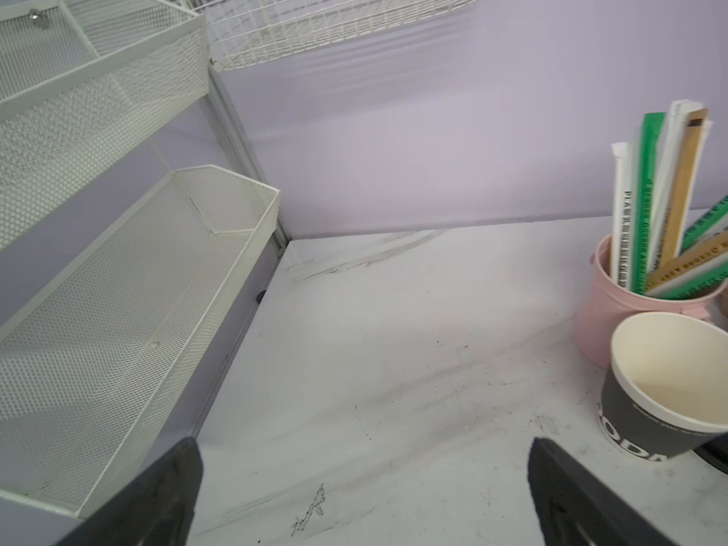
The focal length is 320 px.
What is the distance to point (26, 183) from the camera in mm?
191

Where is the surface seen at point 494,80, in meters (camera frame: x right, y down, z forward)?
(0.176, -0.243, 0.437)

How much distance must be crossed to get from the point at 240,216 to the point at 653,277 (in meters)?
0.476

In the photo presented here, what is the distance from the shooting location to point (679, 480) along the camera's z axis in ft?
0.909

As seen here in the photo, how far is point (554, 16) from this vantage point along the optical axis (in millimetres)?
381

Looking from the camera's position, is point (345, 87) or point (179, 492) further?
point (345, 87)

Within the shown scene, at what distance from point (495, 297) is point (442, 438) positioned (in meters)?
0.195

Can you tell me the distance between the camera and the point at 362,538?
306 mm

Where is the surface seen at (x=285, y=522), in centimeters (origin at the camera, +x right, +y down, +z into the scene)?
(-7.9, 23.4, 33.0)

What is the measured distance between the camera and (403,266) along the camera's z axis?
53.4 centimetres

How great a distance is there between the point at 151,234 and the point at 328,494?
337 mm

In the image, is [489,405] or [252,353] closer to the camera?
[489,405]

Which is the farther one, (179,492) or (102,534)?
(179,492)

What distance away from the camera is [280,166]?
0.598 metres

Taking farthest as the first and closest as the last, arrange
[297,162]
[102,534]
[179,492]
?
[297,162] → [179,492] → [102,534]

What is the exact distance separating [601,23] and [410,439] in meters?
0.497

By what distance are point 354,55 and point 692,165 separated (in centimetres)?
39.7

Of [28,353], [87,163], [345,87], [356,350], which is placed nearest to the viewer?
[87,163]

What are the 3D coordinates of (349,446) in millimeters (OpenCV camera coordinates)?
(-16, 180, 364)

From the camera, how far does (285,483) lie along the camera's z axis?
1.164ft

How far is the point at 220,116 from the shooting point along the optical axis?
0.525 metres

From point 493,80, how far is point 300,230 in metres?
0.430

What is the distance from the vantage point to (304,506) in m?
0.336
